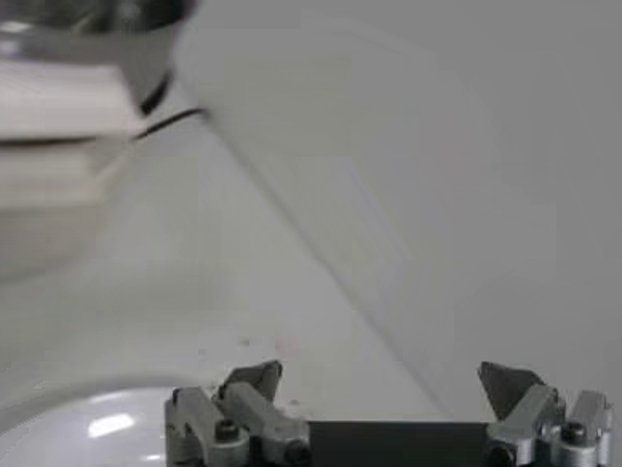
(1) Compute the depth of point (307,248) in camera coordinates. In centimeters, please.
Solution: It's 58.5 cm away.
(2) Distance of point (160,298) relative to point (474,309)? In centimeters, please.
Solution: Best guess: 29.2 cm.
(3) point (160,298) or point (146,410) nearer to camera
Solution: Pretty sure it's point (146,410).
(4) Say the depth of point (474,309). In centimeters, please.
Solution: 50.3 cm or so.
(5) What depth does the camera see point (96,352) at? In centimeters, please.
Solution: Around 39.9 cm.
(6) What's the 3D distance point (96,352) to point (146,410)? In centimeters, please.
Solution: Around 6.6 cm, point to point.
